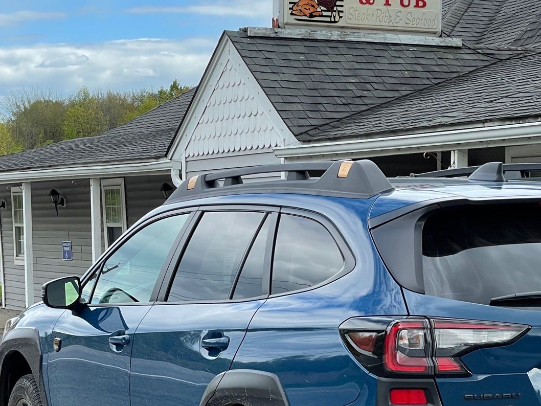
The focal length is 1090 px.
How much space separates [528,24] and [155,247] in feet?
39.6

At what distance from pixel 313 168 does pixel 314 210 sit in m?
0.42

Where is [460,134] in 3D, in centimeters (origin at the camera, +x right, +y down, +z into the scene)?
(179, -65, 1024)

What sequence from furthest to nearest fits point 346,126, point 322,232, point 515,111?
point 346,126 > point 515,111 > point 322,232

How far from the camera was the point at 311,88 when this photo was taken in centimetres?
1382

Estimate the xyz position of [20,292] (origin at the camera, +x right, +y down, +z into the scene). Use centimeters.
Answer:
(-550, 198, 2437)

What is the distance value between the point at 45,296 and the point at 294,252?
78.7 inches

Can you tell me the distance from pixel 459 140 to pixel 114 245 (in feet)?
17.1

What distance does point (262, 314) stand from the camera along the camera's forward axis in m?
4.28

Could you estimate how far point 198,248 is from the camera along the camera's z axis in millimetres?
5063

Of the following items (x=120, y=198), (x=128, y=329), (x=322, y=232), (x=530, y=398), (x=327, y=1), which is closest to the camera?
(x=530, y=398)

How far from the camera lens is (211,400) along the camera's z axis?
4.37m

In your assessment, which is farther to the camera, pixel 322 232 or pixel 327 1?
pixel 327 1

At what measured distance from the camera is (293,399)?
12.8 ft

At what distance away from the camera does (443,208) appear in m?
3.84

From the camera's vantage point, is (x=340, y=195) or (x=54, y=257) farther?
(x=54, y=257)

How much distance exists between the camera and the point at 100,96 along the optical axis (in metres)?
78.8

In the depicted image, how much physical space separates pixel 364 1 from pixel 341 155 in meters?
3.68

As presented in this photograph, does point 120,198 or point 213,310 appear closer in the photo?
point 213,310

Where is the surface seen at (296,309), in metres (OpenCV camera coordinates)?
(0.10, 0.40, 4.09)

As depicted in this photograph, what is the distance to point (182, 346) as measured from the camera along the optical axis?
4.70 metres

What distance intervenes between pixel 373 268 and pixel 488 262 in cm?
41

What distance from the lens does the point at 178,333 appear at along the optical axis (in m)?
4.76
